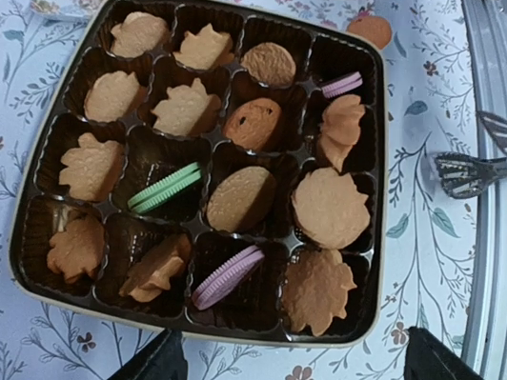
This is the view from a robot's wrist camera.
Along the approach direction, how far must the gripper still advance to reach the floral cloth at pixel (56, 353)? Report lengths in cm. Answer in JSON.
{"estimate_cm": 2}
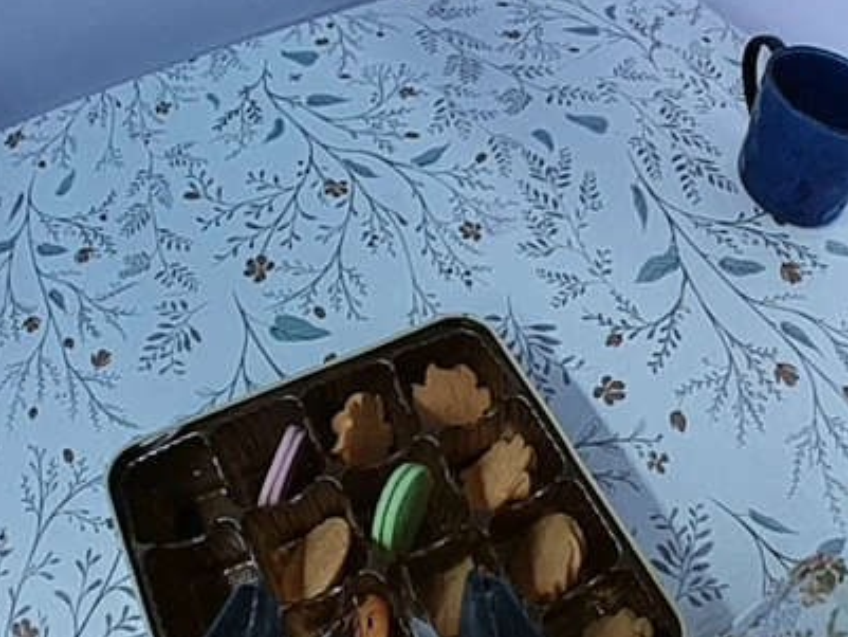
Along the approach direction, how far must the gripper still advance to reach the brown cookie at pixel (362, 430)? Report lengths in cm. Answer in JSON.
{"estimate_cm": 18}
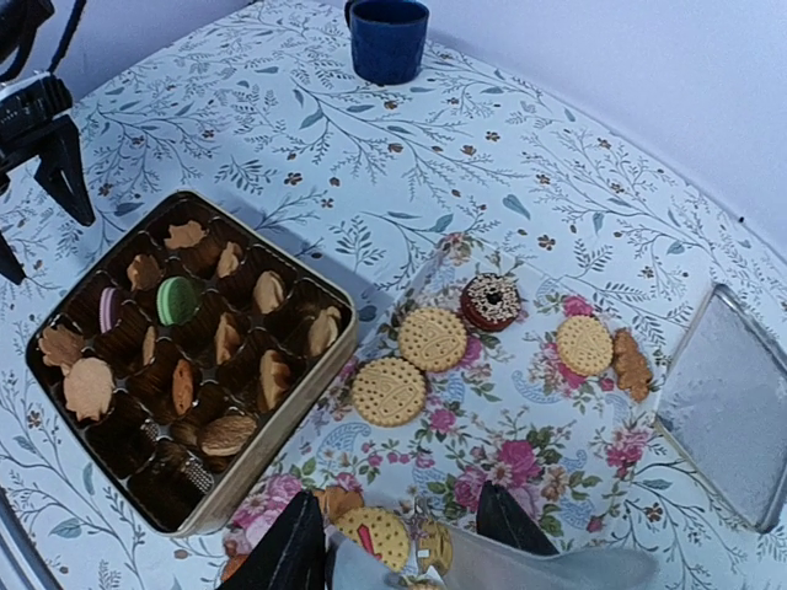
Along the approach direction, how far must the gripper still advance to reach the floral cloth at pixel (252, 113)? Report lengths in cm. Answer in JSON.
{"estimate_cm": 40}
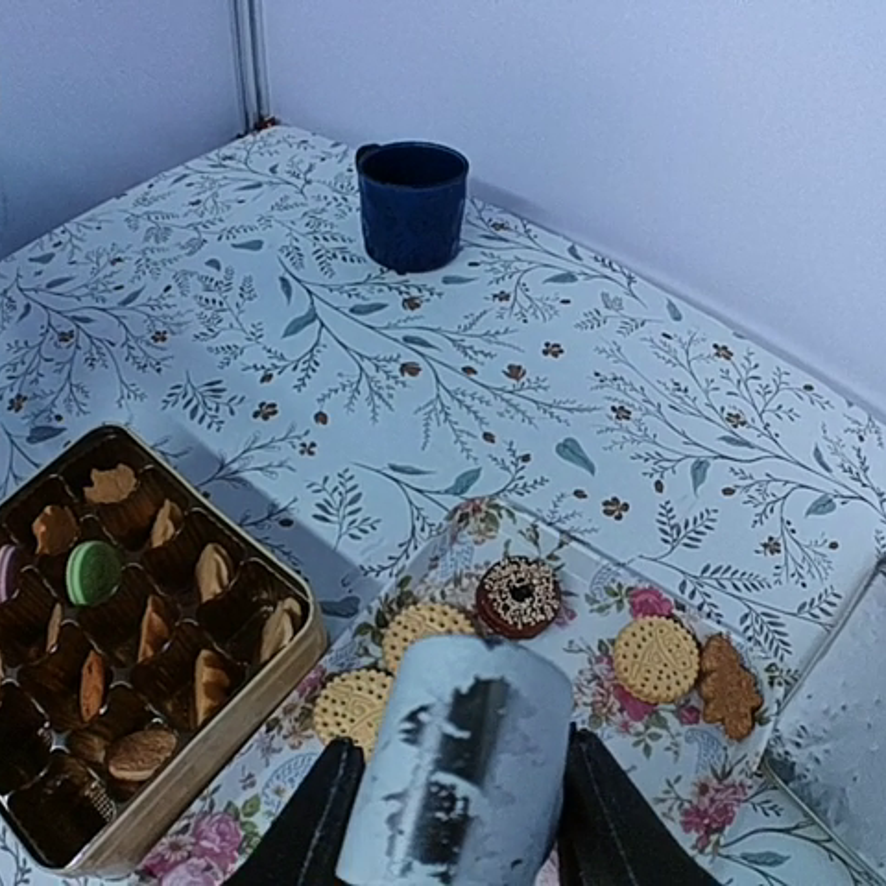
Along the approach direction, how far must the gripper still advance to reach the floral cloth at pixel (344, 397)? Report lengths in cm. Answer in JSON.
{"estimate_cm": 33}
